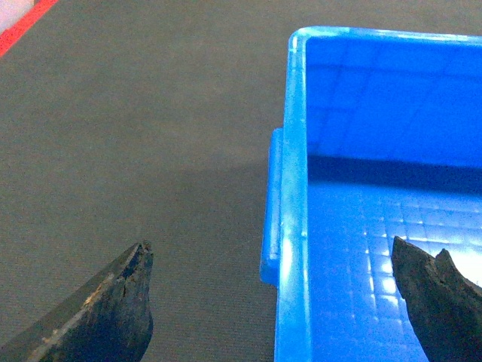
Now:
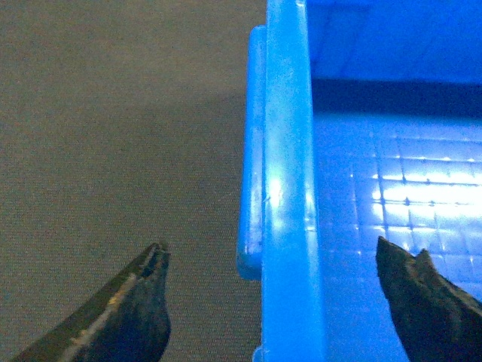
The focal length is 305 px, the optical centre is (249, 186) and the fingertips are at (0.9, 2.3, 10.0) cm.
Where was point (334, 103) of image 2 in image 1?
[335, 176]
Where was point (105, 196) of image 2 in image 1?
[149, 237]
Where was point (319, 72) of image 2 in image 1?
[321, 152]
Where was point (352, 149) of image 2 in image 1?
[347, 211]
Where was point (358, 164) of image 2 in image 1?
[351, 223]
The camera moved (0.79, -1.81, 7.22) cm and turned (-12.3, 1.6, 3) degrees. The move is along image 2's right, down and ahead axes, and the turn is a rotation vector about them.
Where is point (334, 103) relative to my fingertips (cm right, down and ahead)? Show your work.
Match in image 1: (335, 176)
Lens distortion: small
With the camera's turn undone = (335, 176) rotated by (12.3, -1.6, -3) degrees = (326, 105)
Shift in x = 326 - 334 = -8 px, too small to triangulate
Depth by eye ≈ 29.4 cm
Right of the camera = (x - centre x) × depth / focal length = (334 - 249) × 29.4 / 305 = 8.2 cm
Down from the camera = (y - centre y) × depth / focal length = (103 - 186) × 29.4 / 305 = -8.0 cm
Offset = (right, down, depth) - fingertips = (8.2, -8.0, 29.4) - (0.9, 2.3, 10.0) = (7.3, -10.3, 19.4) cm
If I closed now, would that point be between the fingertips? no
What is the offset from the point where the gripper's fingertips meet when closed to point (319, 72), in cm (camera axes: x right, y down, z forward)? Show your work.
Match in image 1: (321, 152)
Lens distortion: small
With the camera's turn undone = (321, 152) rotated by (12.3, -1.6, -3) degrees = (312, 80)
Shift in y = 80 - 72 = 8 px, too small to triangulate
Depth by eye ≈ 29.5 cm
Right of the camera = (x - centre x) × depth / focal length = (319 - 249) × 29.5 / 305 = 6.8 cm
Down from the camera = (y - centre y) × depth / focal length = (72 - 186) × 29.5 / 305 = -11.0 cm
Offset = (right, down, depth) - fingertips = (6.8, -11.0, 29.5) - (0.9, 2.3, 10.0) = (5.9, -13.3, 19.5) cm
If I closed now, would that point be between the fingertips? no
